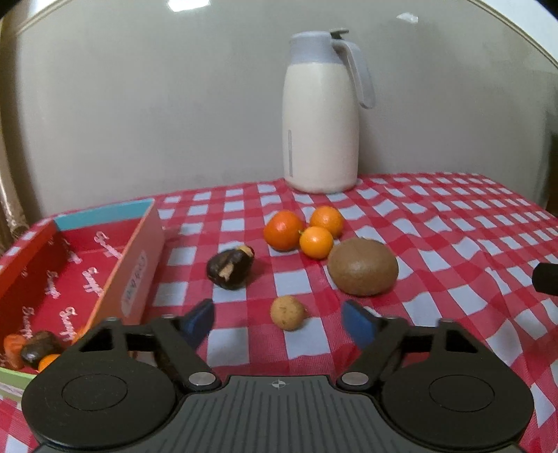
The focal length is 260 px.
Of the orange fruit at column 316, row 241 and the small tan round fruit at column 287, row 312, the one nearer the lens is the small tan round fruit.
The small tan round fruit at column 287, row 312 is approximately 25mm in width.
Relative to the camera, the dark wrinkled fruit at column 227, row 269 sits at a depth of 213mm.
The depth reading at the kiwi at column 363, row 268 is 194mm.
